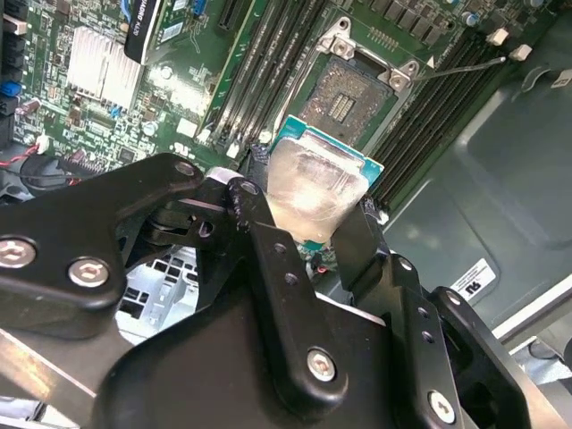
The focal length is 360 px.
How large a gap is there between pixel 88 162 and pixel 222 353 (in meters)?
0.277

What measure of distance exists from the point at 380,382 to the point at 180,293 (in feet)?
0.716

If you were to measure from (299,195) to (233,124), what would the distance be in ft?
0.455

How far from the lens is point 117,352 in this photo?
0.198ft

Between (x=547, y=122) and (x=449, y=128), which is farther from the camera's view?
(x=449, y=128)

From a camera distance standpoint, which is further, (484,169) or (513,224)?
(484,169)

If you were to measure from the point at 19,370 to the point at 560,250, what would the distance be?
206 millimetres

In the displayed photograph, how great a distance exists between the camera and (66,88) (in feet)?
0.833

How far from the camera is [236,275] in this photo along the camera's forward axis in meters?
0.091

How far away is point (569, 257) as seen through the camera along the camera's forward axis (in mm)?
160

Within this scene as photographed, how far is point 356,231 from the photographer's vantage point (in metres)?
0.142

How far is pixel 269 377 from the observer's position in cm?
6.3

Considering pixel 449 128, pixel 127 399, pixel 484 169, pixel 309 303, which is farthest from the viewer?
pixel 449 128

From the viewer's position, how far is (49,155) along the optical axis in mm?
285

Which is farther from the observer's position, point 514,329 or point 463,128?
point 463,128

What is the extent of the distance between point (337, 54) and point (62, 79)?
0.639ft

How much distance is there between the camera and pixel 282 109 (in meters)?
0.259

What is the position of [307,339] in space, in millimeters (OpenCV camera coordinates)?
(4, 23, 65)

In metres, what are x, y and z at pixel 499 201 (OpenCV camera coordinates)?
(0.130, -0.007, 0.214)

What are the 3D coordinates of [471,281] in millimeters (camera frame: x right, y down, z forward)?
(110, 40, 208)

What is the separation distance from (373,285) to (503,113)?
0.197m

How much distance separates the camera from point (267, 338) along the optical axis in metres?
0.067

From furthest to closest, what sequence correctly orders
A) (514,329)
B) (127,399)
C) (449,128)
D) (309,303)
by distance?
1. (449,128)
2. (514,329)
3. (309,303)
4. (127,399)
